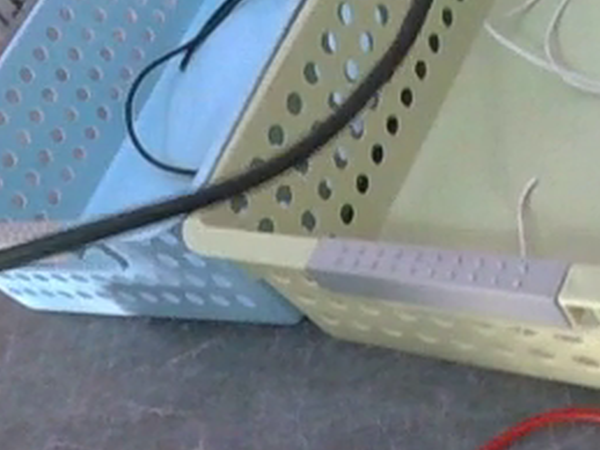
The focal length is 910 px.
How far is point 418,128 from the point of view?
38.7 centimetres

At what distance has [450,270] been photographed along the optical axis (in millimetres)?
228

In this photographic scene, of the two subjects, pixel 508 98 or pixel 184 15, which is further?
pixel 184 15

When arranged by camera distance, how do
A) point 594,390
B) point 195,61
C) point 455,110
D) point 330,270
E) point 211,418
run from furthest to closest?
point 195,61
point 455,110
point 211,418
point 594,390
point 330,270

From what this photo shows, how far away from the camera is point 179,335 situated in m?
0.408

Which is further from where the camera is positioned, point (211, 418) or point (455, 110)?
point (455, 110)

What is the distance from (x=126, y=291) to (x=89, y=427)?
0.066 metres

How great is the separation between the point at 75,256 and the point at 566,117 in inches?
7.72

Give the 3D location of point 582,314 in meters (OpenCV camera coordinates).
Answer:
(0.067, 0.021, 0.212)

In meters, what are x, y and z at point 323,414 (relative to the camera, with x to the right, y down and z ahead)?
(0.009, 0.071, 0.334)

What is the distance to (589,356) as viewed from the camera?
0.254 m

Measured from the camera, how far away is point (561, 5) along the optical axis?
389 mm

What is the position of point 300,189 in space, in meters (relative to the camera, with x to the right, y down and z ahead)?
(0.000, -0.013, 0.340)

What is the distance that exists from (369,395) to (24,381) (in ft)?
0.687

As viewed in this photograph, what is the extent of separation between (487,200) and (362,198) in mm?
49

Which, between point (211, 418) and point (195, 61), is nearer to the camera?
point (211, 418)

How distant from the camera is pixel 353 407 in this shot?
327 millimetres

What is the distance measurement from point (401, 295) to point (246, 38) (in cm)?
31.7

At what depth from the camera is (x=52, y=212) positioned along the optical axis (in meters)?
0.499

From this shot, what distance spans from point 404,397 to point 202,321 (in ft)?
0.397

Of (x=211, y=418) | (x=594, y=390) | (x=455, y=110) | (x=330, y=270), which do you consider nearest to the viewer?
(x=330, y=270)

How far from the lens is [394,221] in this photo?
37.0 cm

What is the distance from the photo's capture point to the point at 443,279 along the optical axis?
0.228m
